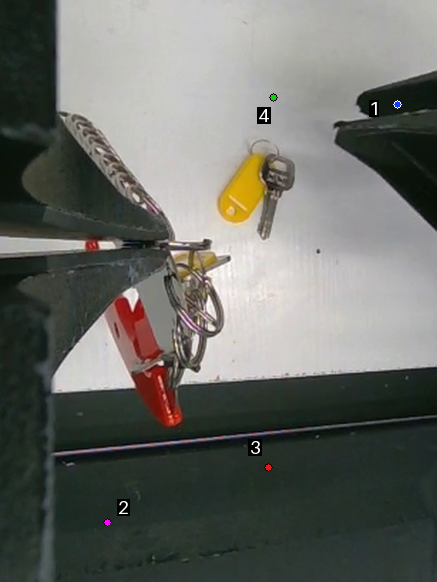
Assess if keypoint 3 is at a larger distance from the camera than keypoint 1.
Yes
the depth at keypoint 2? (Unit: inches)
In this image, the depth of keypoint 2 is roughly 12.6 inches.
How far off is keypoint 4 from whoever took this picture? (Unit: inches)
Keypoint 4 appears at a camera distance of 13.7 inches.
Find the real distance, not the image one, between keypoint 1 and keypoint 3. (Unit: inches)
The segment joining keypoint 1 and keypoint 3 has a length of 8.8 inches.
